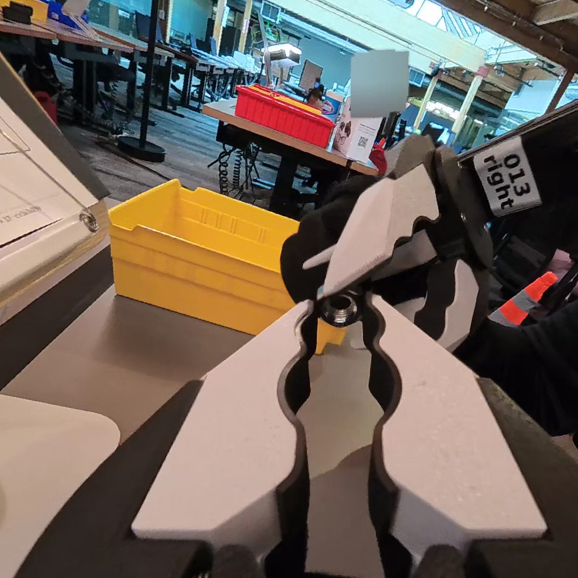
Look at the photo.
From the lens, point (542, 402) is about 0.379m away.
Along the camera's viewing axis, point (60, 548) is 0.061m out.
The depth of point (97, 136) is 3.907m.
